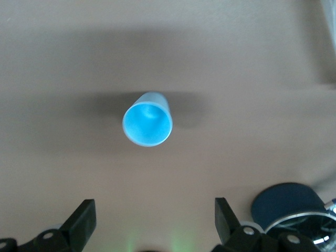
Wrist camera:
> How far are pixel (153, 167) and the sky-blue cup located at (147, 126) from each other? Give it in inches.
That's roughly 4.9 in.
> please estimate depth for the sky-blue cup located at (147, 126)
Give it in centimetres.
About 37.8 cm.
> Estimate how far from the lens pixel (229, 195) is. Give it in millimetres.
Maybe 490 mm.
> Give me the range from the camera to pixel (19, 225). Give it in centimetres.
I'd estimate 57.9 cm.
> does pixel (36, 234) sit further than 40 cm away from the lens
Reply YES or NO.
YES
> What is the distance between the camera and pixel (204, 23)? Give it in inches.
Roughly 12.6 in from the viewpoint.
